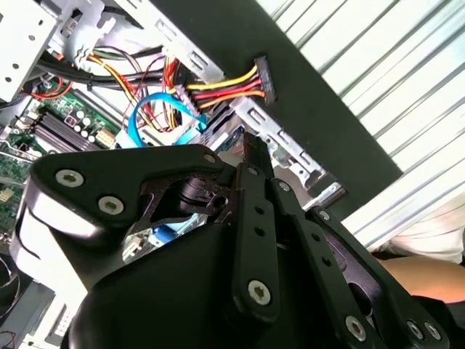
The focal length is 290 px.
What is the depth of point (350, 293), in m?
0.077
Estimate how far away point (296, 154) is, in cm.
19.0
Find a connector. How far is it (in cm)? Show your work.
Position in the image: (262, 65)
Edge pixels: (260, 57), (272, 103)
Span in pixels = sqrt((272 - 260)^2 + (103 - 57)^2) = 48 px
Actual span ≈ 2.4 cm
Distance from the camera = focal length * actual span / span in pixels = 290 * 2.4 / 48 = 14.5 cm
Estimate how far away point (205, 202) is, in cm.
11.4
